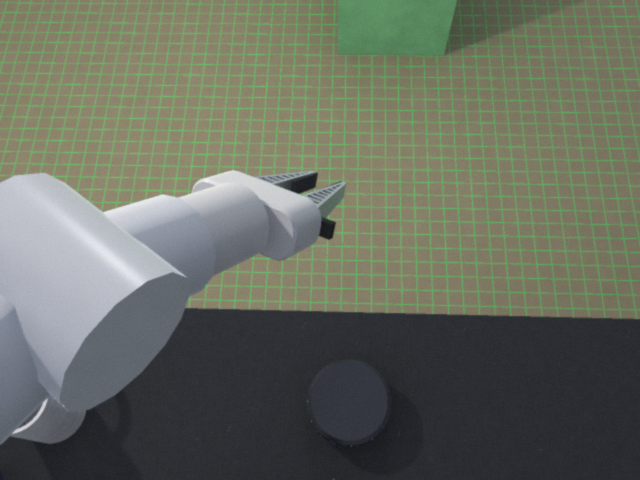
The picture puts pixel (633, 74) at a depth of one hundred eighty-two centimetres.
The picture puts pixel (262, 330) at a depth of seventy centimetres.
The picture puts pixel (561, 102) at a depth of one hundred seventy-nine centimetres.
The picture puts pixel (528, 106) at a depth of one hundred seventy-nine centimetres.
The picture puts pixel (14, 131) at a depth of one hundred eighty centimetres.
